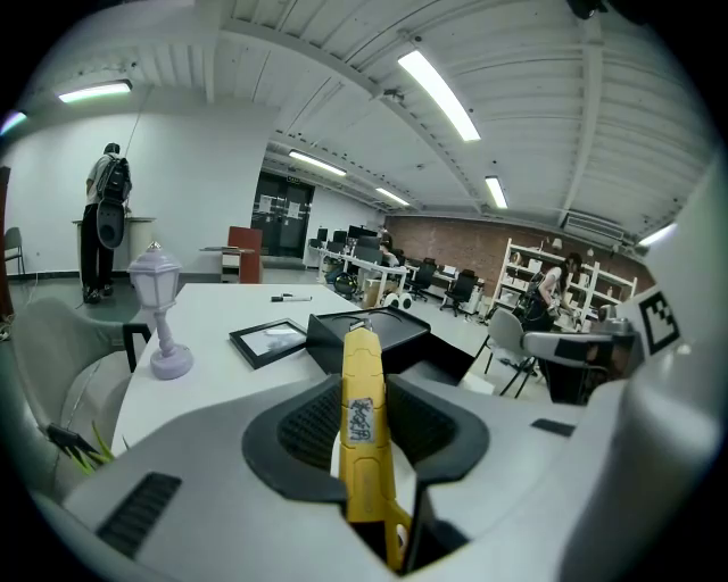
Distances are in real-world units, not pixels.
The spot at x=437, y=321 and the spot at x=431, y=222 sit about 385.8 centimetres from each other.
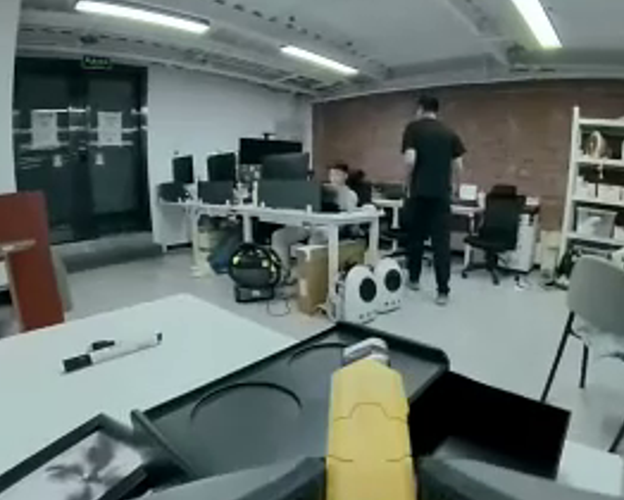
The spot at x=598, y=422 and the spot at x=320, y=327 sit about 187.2 centimetres from each other.
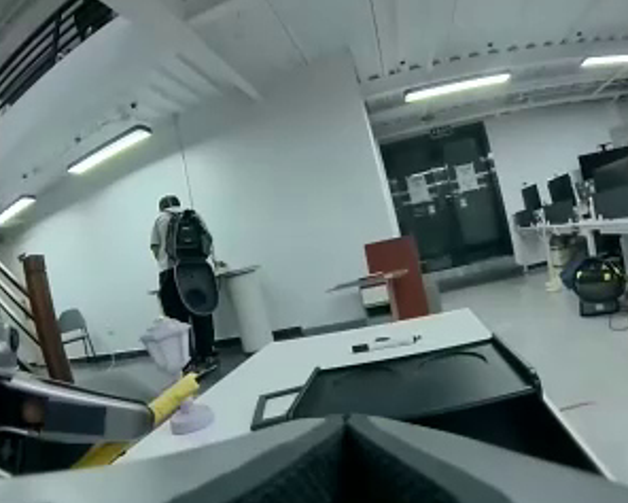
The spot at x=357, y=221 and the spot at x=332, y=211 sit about 27.6 centimetres from each other.
